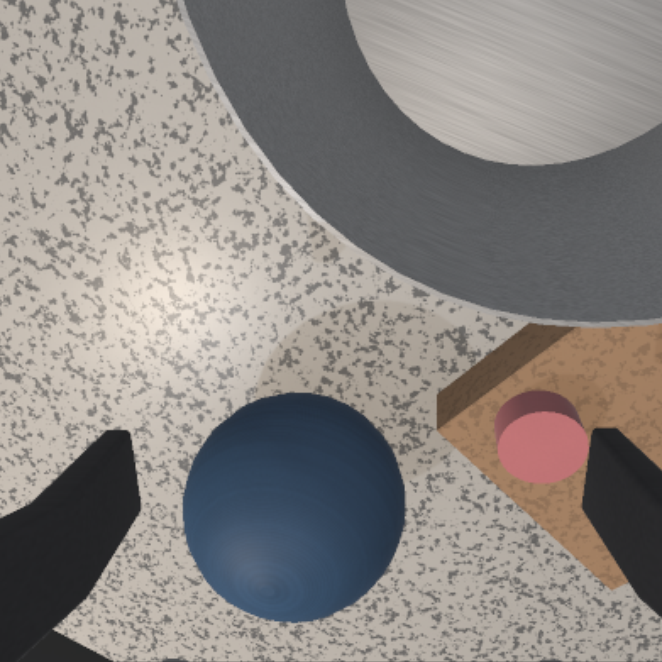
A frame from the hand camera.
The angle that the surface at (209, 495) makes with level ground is 50 deg.
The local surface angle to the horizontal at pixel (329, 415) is 86 deg.
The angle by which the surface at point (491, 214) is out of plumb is 12 deg.
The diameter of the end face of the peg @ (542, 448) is 24 mm.
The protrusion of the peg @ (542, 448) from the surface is 11 mm.
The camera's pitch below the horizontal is 63 deg.
